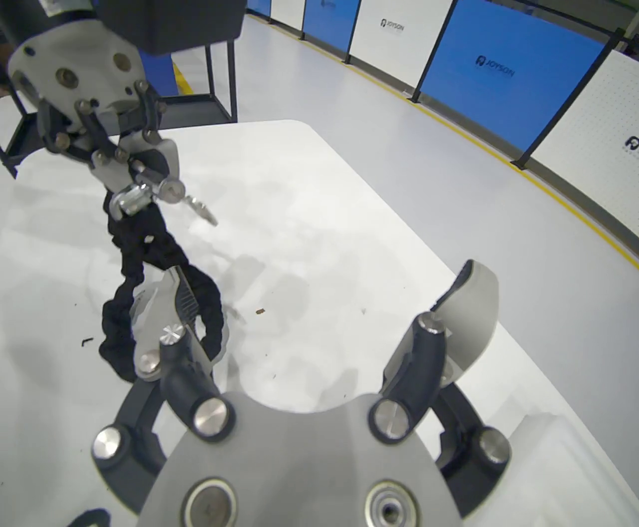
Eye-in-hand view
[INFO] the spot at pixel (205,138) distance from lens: 0.51 meters
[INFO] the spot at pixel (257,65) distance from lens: 3.10 meters
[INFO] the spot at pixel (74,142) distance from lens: 0.14 meters
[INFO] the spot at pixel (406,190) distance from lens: 1.92 meters
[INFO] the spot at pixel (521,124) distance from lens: 2.47 meters
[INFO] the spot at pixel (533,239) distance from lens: 1.83 meters
